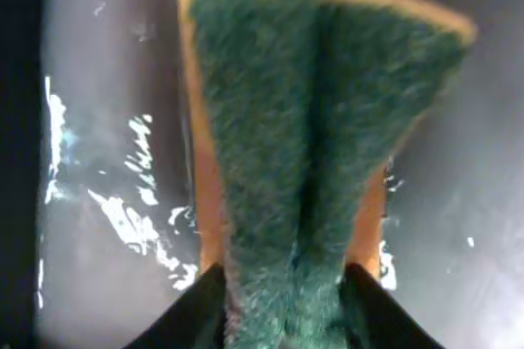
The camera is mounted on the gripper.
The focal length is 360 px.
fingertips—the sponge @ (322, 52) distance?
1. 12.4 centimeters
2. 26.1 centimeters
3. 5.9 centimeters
3. 5.9 centimeters
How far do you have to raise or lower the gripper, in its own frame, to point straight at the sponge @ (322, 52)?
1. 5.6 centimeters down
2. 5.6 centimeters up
2. 5.6 centimeters up
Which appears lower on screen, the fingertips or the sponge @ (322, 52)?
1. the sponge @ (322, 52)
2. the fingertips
2. the fingertips
